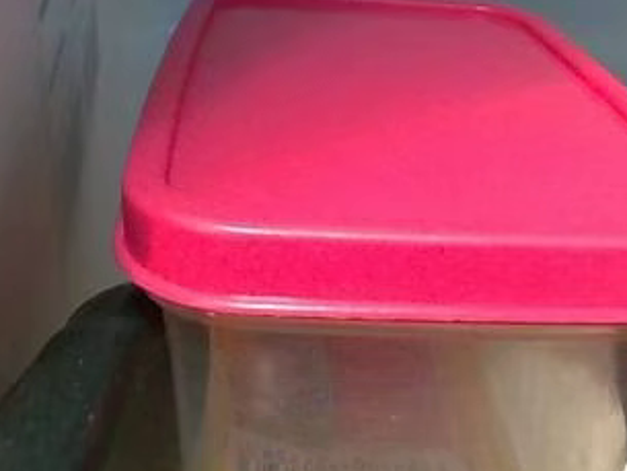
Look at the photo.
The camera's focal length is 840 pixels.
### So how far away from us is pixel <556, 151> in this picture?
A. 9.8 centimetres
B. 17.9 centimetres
A. 9.8 centimetres

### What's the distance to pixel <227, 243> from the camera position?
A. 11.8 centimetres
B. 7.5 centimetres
B. 7.5 centimetres

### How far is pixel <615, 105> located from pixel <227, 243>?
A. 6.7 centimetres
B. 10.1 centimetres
A. 6.7 centimetres

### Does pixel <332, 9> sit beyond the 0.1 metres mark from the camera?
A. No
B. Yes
B. Yes

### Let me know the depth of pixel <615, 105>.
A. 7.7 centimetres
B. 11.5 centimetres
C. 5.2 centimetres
B. 11.5 centimetres

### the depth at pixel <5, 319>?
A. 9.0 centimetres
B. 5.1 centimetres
A. 9.0 centimetres

